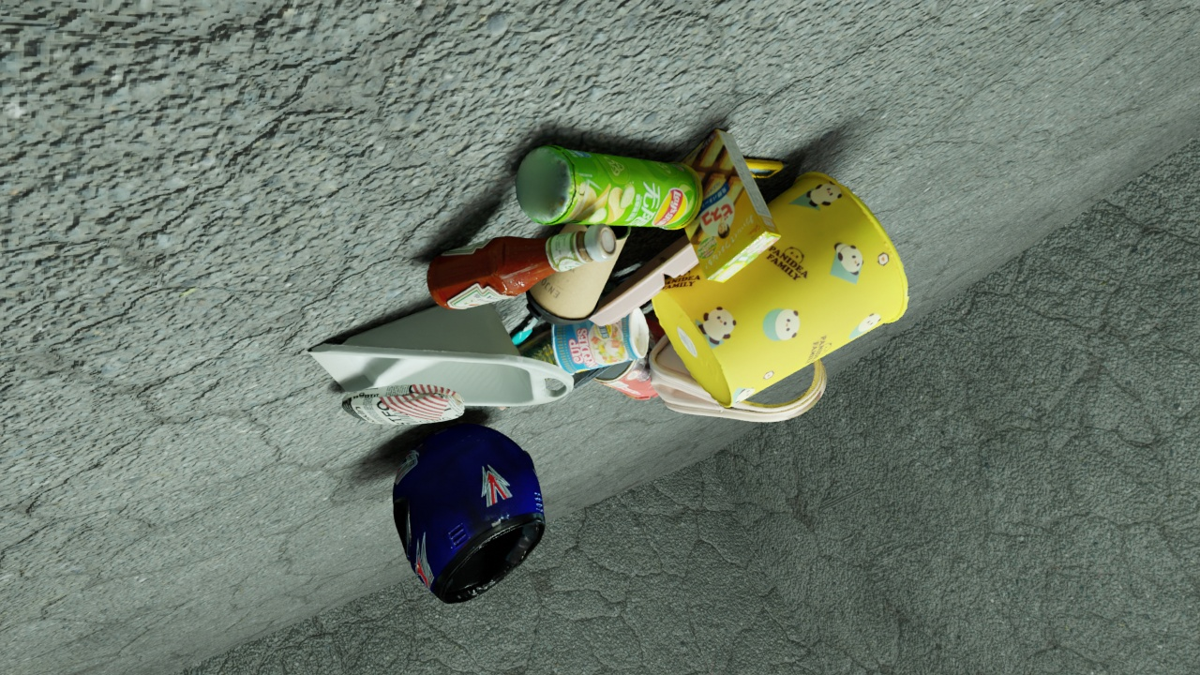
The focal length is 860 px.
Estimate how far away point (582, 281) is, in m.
0.912
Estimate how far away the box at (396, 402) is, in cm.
104.9
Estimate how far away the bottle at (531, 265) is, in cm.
82.7
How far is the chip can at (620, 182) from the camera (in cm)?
84.3
